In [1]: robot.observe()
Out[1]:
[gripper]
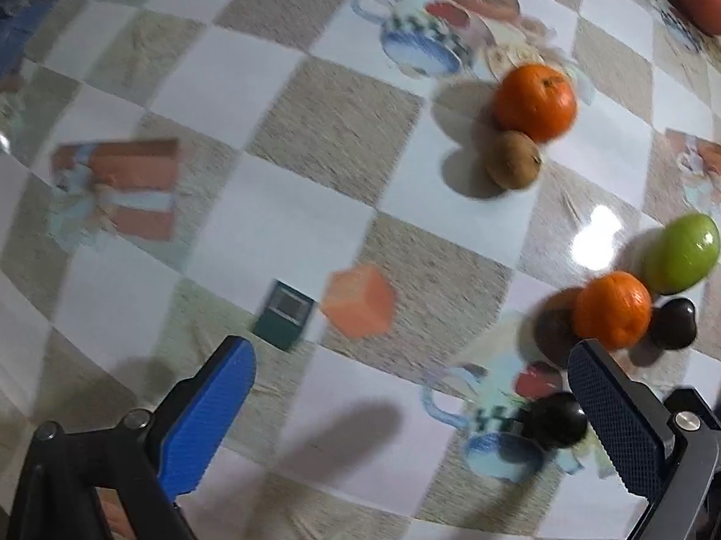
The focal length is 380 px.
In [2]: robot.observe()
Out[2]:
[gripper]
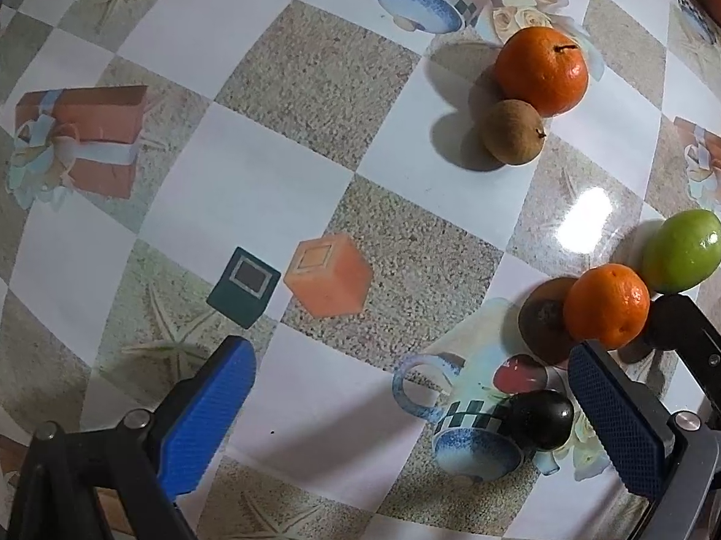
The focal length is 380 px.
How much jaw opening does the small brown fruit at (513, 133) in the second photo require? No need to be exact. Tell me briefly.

Just about 1 in.

